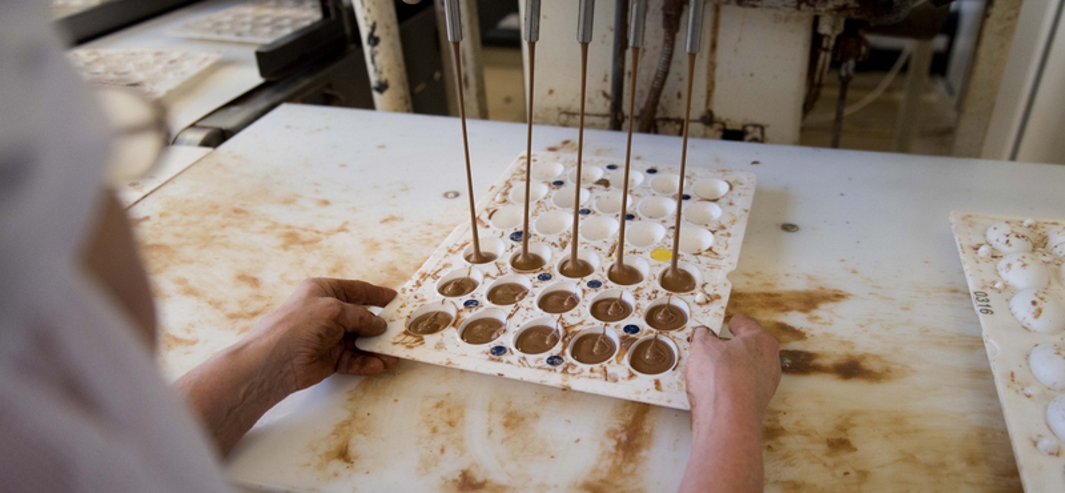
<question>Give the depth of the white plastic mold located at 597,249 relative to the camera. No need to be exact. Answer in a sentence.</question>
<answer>Judging by eye, the white plastic mold located at 597,249 is 77 centimetres from the camera.</answer>
